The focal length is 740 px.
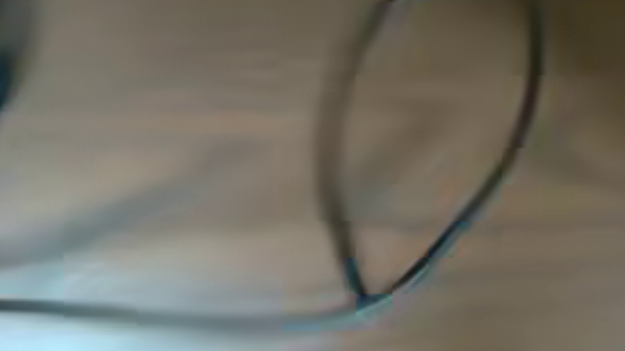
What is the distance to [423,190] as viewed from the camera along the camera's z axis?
334mm

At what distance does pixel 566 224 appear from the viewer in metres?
0.354

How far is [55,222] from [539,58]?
22.6cm

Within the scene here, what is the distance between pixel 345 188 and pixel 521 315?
105 mm

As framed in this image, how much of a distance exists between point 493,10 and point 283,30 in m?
0.098

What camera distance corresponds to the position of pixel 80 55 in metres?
0.293

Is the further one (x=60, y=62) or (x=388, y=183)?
(x=388, y=183)

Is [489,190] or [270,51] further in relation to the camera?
[489,190]

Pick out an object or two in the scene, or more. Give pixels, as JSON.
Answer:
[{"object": "black strand", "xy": [126, 306]}]

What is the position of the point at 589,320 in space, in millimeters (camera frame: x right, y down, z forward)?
(132, 69, 359)

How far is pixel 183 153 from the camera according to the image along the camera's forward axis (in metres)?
0.306

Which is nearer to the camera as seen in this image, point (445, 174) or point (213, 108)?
point (213, 108)

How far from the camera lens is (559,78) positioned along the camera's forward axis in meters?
0.350

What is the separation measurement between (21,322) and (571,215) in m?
0.250

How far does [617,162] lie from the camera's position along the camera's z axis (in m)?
0.360

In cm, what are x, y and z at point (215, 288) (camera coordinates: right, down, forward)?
(-4.1, 4.8, 31.1)

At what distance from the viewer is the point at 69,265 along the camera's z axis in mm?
295

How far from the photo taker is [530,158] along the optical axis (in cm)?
34.8
